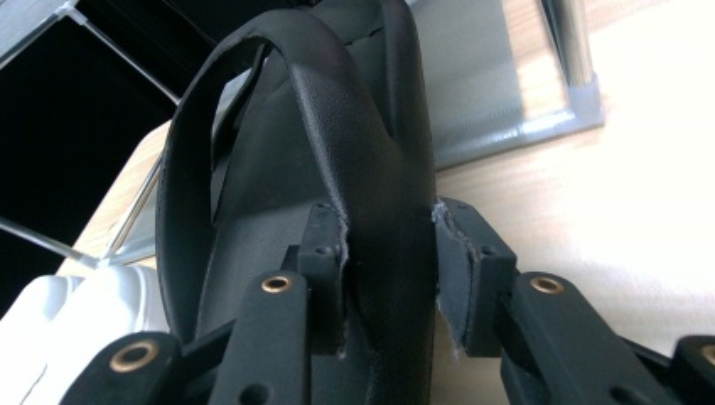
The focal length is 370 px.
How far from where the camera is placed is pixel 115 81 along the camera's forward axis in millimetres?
1400

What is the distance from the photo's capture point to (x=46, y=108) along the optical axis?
3.956 ft

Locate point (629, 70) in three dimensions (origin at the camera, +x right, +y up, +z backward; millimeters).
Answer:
(129, 63, -172)

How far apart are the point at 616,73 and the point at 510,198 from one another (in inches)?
3.17

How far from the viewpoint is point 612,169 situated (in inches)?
5.97

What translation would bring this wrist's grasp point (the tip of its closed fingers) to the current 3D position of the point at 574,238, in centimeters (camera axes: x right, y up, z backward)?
(7.8, -0.8, -3.4)

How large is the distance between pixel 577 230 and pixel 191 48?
173.1 centimetres

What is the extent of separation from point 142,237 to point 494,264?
40.3 centimetres

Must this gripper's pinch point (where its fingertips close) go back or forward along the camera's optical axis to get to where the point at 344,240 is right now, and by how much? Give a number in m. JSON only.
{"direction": "back", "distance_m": 0.035}

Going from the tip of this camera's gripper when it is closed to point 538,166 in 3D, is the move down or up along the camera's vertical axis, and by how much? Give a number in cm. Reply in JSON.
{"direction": "up", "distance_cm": 2.3}

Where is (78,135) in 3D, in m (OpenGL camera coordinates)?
(-0.969, 0.230, -1.266)

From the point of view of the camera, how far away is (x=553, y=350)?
0.05 meters

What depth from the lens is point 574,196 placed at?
0.509 feet

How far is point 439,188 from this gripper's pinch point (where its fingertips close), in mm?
96

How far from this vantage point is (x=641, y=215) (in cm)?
13.7

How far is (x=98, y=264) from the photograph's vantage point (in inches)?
16.02

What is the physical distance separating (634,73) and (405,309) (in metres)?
0.17

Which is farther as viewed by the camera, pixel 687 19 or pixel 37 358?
pixel 37 358

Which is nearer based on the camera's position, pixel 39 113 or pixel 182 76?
pixel 39 113

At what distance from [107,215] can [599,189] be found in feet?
1.97

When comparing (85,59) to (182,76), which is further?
(182,76)

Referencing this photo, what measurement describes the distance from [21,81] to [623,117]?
1590 mm

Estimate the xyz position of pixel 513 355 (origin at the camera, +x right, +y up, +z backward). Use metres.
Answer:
(0.029, -0.028, -0.066)

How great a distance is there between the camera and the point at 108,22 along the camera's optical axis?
1.34 m

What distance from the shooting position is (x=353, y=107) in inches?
3.55

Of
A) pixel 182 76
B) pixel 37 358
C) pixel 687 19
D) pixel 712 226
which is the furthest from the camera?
pixel 182 76

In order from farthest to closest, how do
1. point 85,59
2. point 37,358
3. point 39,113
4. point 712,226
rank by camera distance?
point 85,59 → point 39,113 → point 37,358 → point 712,226
